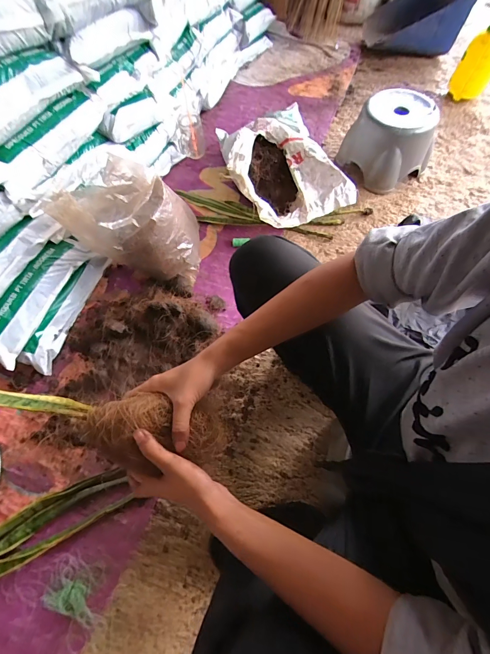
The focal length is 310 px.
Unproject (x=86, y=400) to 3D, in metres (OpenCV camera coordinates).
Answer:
(-0.359, 0.166, 0.709)

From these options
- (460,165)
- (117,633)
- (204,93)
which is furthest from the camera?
(204,93)

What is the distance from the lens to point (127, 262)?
0.76m

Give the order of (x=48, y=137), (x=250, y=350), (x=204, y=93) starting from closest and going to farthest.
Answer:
(x=250, y=350) < (x=48, y=137) < (x=204, y=93)

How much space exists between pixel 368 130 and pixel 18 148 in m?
0.87

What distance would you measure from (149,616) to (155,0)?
1377mm

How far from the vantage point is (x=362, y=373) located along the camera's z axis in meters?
0.44

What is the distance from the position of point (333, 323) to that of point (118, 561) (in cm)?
59.8

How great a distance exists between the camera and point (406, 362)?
0.46 meters

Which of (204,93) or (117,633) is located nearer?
(117,633)

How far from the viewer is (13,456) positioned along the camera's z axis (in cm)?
67.1

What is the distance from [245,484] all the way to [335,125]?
1.16 meters

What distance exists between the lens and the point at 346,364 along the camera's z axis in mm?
431

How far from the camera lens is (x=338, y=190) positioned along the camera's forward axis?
874 mm

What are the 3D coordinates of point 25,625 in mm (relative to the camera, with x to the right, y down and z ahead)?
(-379, 516, 540)

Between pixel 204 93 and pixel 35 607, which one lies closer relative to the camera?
pixel 35 607

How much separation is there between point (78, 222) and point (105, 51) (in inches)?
18.09

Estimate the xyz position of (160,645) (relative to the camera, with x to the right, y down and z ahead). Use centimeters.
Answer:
(-14.4, 54.5, 53.5)

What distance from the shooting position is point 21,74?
22.73 inches

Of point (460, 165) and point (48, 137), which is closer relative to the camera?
point (48, 137)

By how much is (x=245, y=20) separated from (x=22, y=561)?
1735mm

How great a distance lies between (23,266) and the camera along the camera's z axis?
67.9cm

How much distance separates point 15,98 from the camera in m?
0.58
